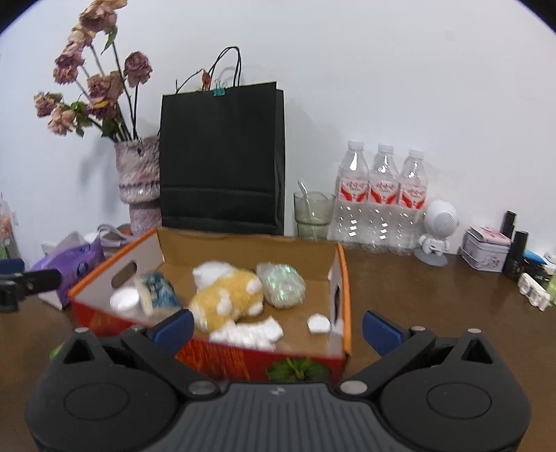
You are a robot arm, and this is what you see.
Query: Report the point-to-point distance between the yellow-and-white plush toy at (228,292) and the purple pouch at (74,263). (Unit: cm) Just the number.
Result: 28.9
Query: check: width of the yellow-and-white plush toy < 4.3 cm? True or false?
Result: False.
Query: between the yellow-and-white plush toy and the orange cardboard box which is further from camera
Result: yellow-and-white plush toy
